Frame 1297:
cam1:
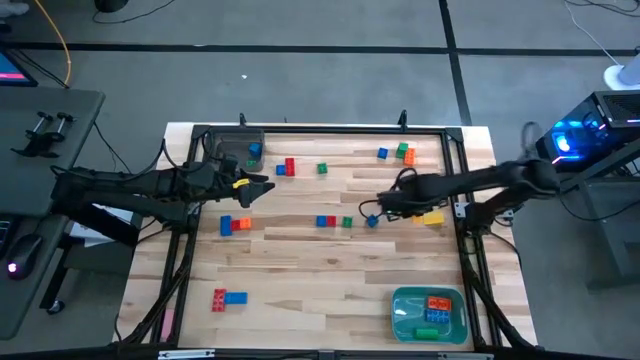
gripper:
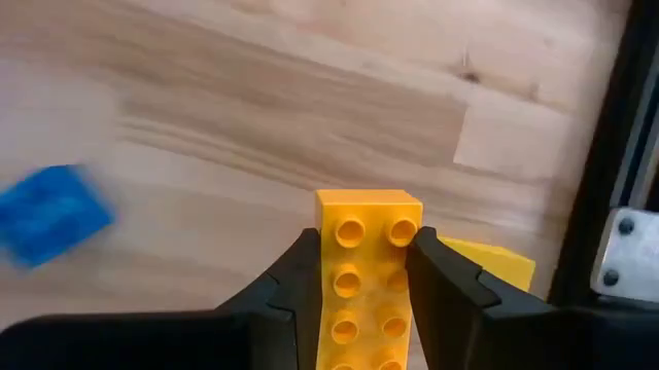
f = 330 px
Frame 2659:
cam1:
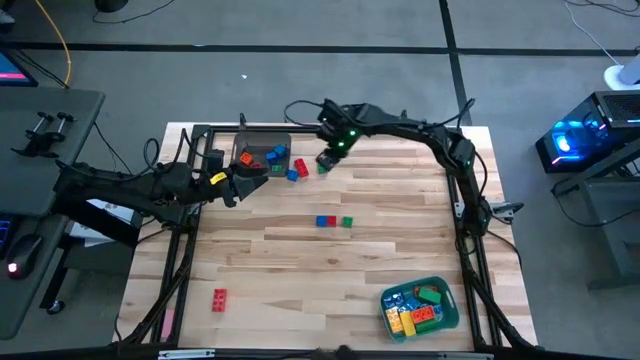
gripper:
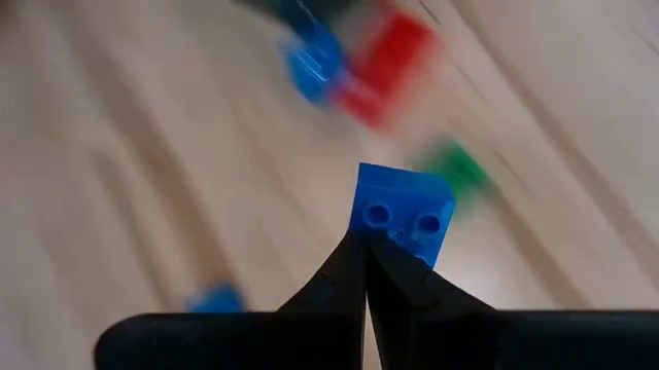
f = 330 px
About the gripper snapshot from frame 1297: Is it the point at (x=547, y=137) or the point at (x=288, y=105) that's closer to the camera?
The point at (x=288, y=105)
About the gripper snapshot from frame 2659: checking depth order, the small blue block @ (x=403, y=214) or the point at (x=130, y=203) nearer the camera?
The small blue block @ (x=403, y=214)
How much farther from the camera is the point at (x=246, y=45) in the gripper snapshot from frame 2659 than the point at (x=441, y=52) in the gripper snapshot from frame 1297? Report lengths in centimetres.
6 cm
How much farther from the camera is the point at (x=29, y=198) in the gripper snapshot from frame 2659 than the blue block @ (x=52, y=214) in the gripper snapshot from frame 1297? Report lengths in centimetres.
20 cm
